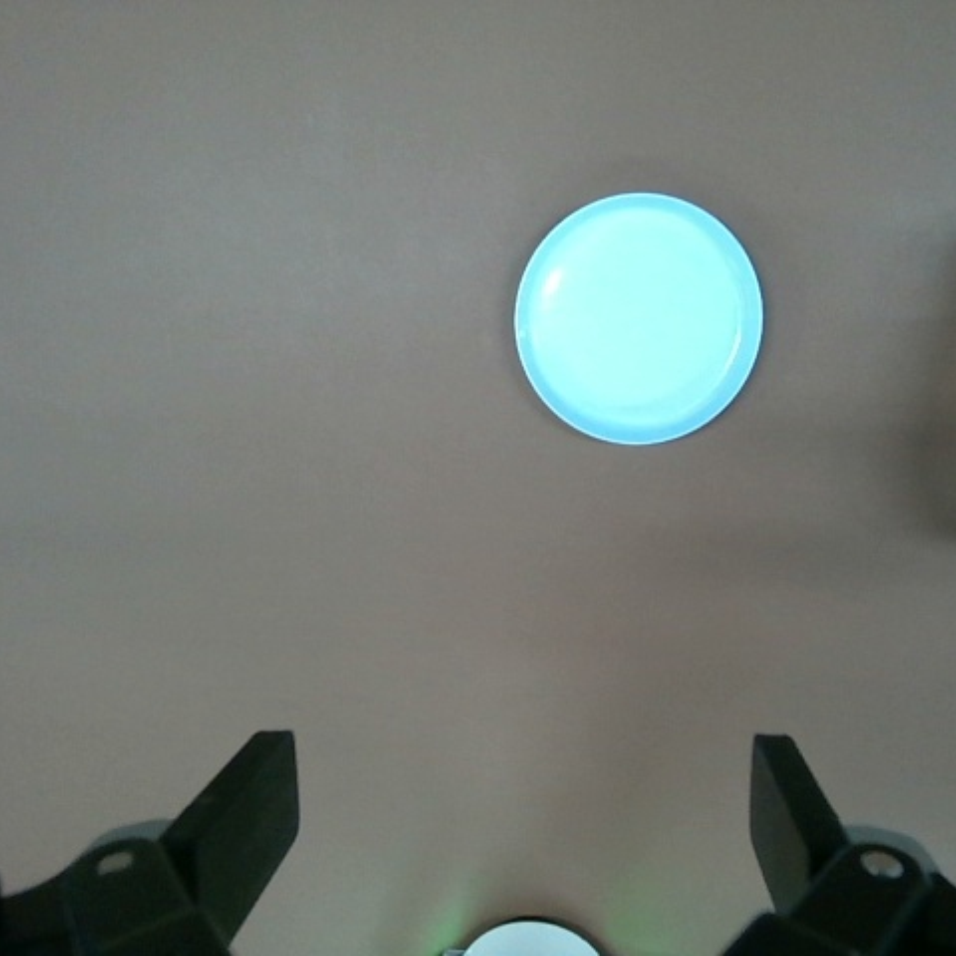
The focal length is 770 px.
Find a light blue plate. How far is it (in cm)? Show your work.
Position in the image: (638, 297)
Opposite edges: (639, 194), (639, 443)
Apparent size = 443 - 194 = 249 px
Real size: about 18.5 cm
Depth = focal length * real size / apparent size = 770 * 18.5 / 249 = 57.2 cm
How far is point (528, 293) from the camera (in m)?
0.585
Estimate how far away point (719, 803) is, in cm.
67.6
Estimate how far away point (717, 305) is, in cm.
58.7
